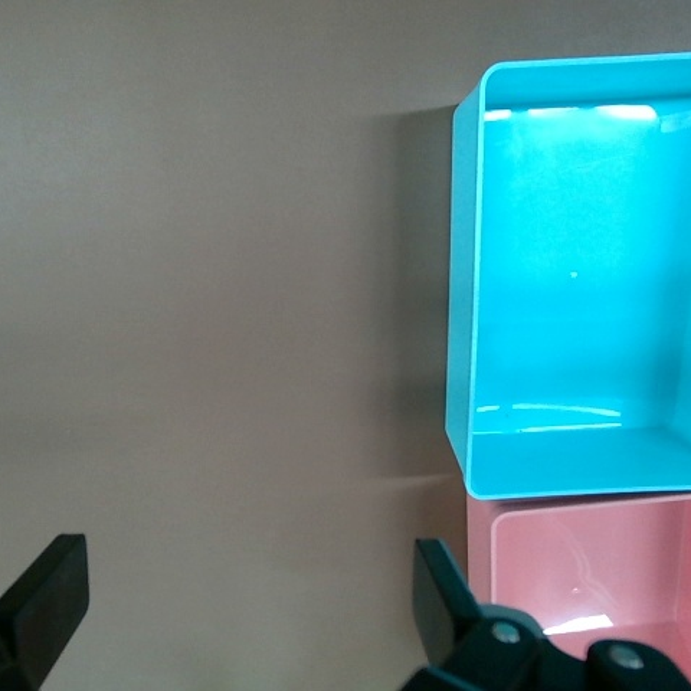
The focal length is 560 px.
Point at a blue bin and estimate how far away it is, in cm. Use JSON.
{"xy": [598, 367], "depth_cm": 51.2}
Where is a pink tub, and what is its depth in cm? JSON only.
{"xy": [652, 569], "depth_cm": 56.6}
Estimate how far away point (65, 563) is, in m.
0.136
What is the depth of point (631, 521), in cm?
55.3
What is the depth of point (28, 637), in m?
0.117
